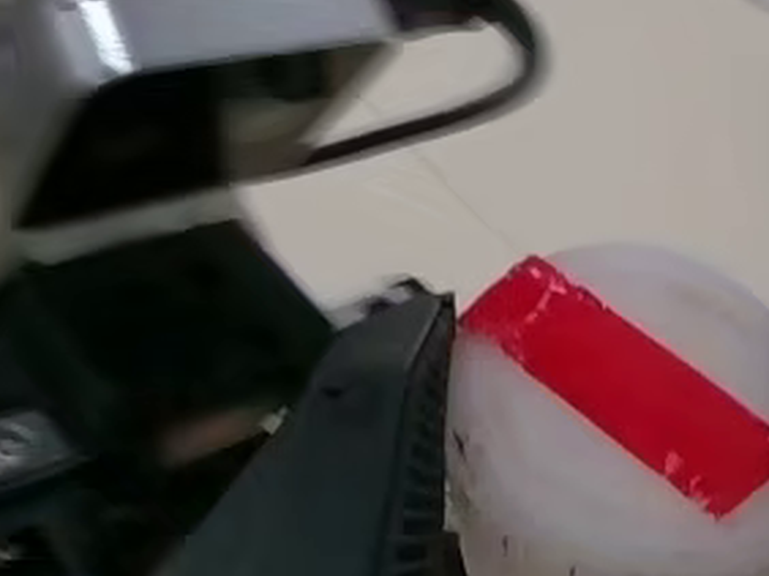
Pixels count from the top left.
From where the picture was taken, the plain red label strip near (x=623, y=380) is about 9 cm away.
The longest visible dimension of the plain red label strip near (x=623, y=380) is 3 cm.
